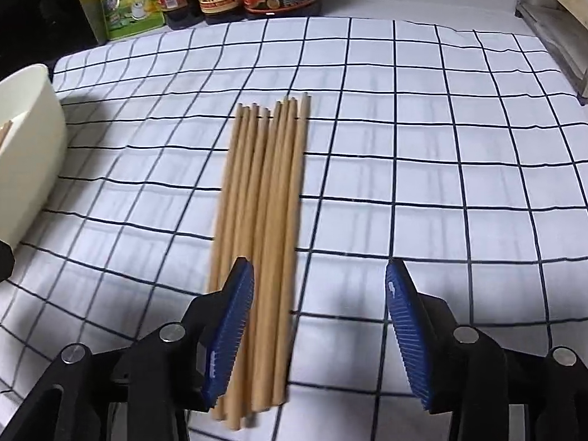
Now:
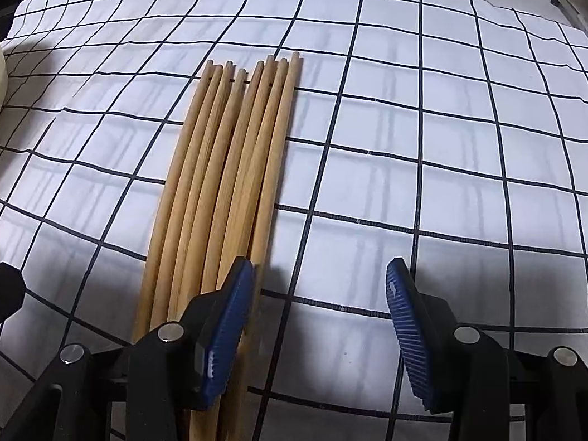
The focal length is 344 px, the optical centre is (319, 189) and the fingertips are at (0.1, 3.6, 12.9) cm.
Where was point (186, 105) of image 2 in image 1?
[227, 137]
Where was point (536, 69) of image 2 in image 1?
[490, 78]
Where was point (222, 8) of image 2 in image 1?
[241, 61]
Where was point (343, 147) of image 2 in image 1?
[342, 155]
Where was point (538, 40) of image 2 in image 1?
[493, 53]
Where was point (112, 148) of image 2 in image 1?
[175, 169]
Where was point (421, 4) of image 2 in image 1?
[394, 41]
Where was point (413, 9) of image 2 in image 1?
[389, 46]
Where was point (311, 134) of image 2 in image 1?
[319, 148]
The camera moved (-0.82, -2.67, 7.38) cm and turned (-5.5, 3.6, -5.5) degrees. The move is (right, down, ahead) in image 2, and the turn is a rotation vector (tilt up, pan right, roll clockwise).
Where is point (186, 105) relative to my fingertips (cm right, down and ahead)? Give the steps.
Same point in image 1: (227, 137)
Lens distortion: too large to triangulate
Depth ≈ 18.7 cm
Right of the camera ≈ -7.8 cm
Down from the camera ≈ -4.9 cm
Offset = (right, down, depth) - fingertips = (-7.8, -4.9, 18.7) - (0.1, 3.6, 12.9) = (-7.9, -8.5, 5.8) cm
Between the fingers? no
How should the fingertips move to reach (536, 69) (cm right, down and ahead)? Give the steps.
Same point in image 1: (490, 78)
Lens distortion: too large to triangulate
Depth ≈ 20.6 cm
Right of the camera ≈ 16.1 cm
Down from the camera ≈ -8.9 cm
Offset = (right, down, depth) - fingertips = (16.1, -8.9, 20.6) - (0.1, 3.6, 12.9) = (16.0, -12.5, 7.7) cm
Between the fingers? no
